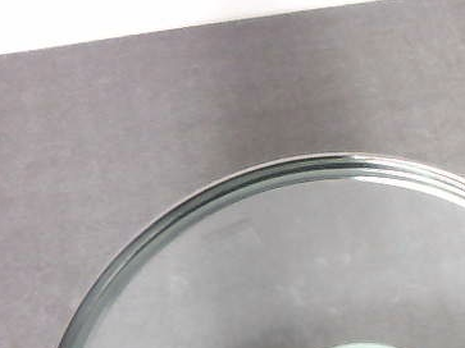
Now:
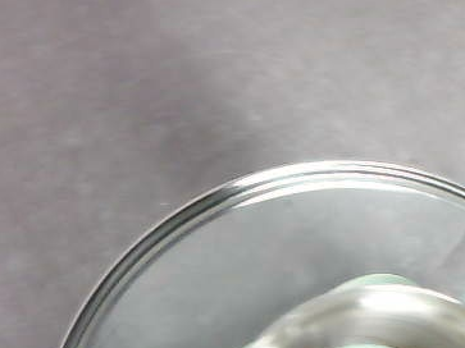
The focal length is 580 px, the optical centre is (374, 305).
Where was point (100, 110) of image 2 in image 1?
out of view
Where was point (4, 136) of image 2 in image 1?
[461, 147]
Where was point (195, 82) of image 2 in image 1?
out of view
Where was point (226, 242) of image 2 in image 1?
out of view
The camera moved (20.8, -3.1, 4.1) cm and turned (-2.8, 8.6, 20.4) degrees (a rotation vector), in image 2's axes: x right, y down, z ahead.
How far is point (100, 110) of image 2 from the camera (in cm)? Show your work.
Same point in image 1: out of view, so can't triangulate
Depth ≈ 42.5 cm
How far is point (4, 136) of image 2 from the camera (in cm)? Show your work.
Same point in image 1: (461, 147)
Lens distortion: small
With the camera's turn undone = (461, 147) rotated by (2.8, -8.6, -20.4) degrees = (310, 112)
Parallax in x = 310 − 4 = 306 px
Pixels from centre = 310 − 374 = -64 px
Depth = (focal length × move right − pixels from centre × move ahead) ÷ parallax = (580 × 20.8 − (-64) × 4.1) ÷ 306 = (12064 − (-262.4)) ÷ 306 = 12326.4 ÷ 306 = 40.3 cm
